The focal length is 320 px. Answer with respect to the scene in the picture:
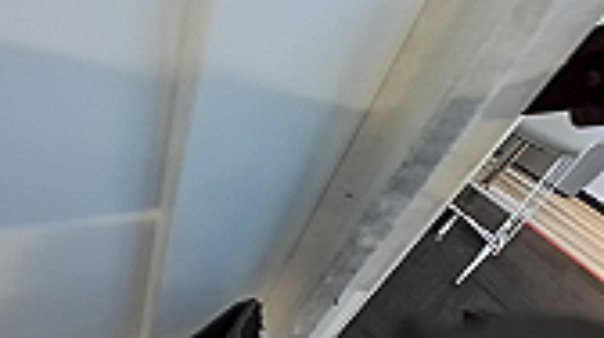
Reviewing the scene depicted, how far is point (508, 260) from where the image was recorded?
6.408ft

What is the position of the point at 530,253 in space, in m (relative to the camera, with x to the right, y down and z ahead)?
(1.524, 0.495, 2.101)

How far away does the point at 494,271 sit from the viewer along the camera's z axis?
1817 millimetres

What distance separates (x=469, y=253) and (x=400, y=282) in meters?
0.624

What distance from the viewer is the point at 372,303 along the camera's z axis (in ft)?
4.454

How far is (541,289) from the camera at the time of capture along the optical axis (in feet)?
5.989

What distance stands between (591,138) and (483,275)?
886 mm

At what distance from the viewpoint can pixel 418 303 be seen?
1439mm

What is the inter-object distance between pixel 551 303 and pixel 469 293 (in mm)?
568

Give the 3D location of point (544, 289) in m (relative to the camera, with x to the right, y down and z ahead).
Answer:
(1.416, 0.639, 1.836)

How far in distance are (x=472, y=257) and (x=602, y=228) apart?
1.808m

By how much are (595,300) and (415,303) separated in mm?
1358

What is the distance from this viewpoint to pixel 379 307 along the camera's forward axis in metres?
1.357

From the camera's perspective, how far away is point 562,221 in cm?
266.5

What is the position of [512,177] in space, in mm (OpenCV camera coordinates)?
(1302, 0, 1948)

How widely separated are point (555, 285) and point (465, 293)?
761 millimetres

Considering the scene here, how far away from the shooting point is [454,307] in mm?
1493

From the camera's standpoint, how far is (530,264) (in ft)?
6.550
